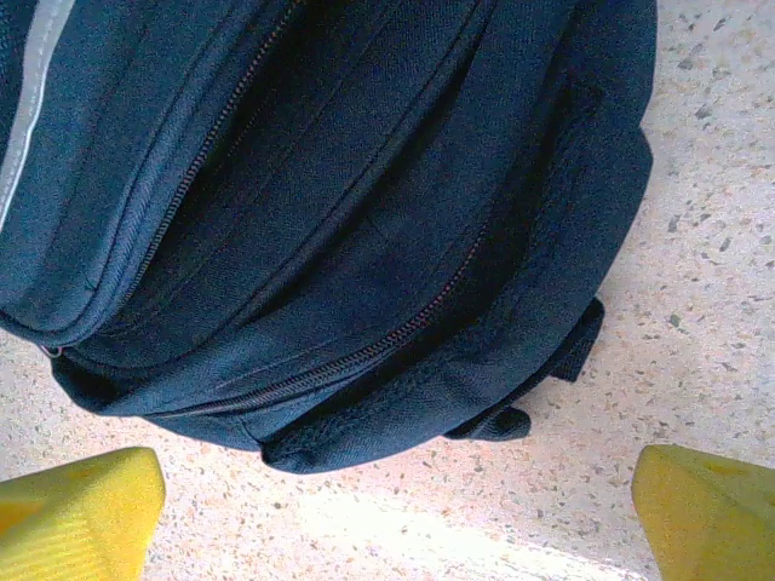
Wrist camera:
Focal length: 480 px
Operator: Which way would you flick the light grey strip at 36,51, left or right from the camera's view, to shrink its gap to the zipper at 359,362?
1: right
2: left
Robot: 1
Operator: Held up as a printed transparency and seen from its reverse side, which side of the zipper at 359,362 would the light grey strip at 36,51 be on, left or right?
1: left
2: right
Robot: 2
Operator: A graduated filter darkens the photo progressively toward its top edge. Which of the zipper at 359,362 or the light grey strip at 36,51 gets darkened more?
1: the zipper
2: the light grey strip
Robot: 2
